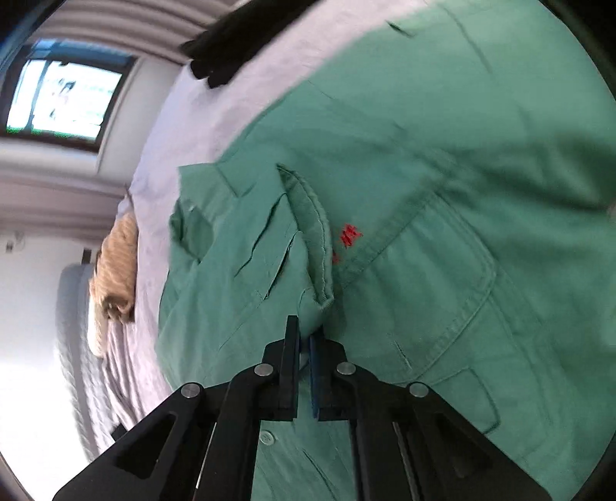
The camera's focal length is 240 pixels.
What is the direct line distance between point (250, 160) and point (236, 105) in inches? 5.5 inches
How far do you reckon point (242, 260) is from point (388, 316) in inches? 5.6 inches
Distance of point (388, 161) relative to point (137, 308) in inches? 32.8 inches
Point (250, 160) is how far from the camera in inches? 8.7 inches
